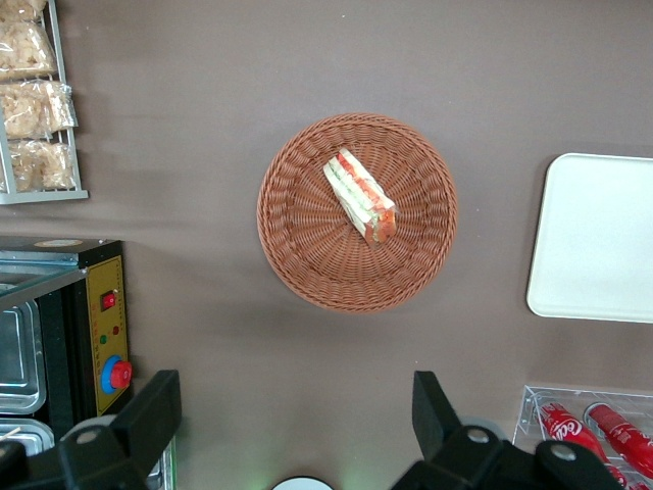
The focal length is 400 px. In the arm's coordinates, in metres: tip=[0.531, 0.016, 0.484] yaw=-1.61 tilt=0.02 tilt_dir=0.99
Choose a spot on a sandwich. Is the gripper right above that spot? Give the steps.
Sandwich: pixel (360, 197)
Going straight down, the gripper lands at: (325, 237)
Error right in the image ≈ 0.048 m
Error up in the image ≈ 0.065 m
Image right, in the arm's axes = (cos(yaw), sin(yaw)) = (cos(-1.61), sin(-1.61)) = (-0.039, -0.999)
Image up, in the arm's axes = (-sin(yaw), cos(yaw)) = (0.999, -0.039)
Move = error right × image right + error up × image up = 0.048 × (-0.039, -0.999) + 0.065 × (0.999, -0.039) = (0.063, -0.050) m
New position = tip + move = (0.531, 0.016) + (0.063, -0.050) = (0.594, -0.034) m
Length of the move = √(0.063² + (-0.050)²) = 0.080 m
Lined up (within 0.02 m)? 0.080 ≥ 0.02, so no
